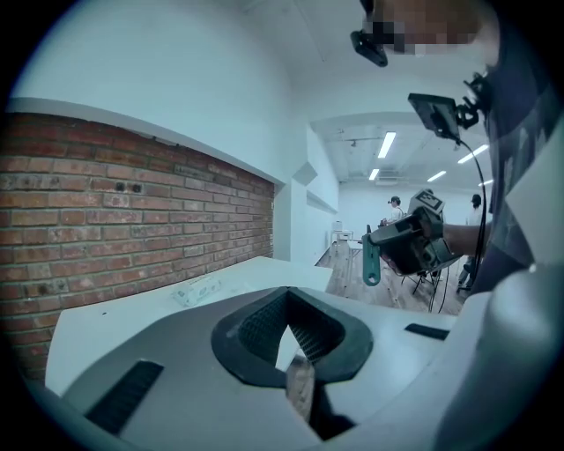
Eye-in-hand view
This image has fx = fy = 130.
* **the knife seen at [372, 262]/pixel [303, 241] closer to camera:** knife seen at [372, 262]
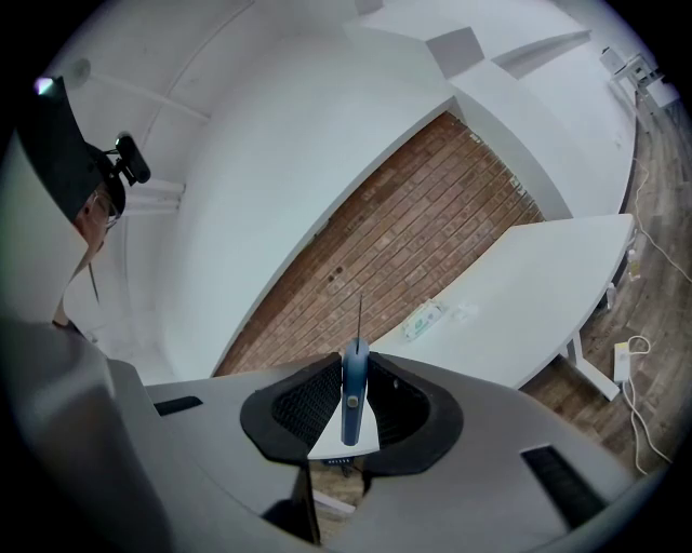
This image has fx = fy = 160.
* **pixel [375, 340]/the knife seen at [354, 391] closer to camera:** knife seen at [354, 391]
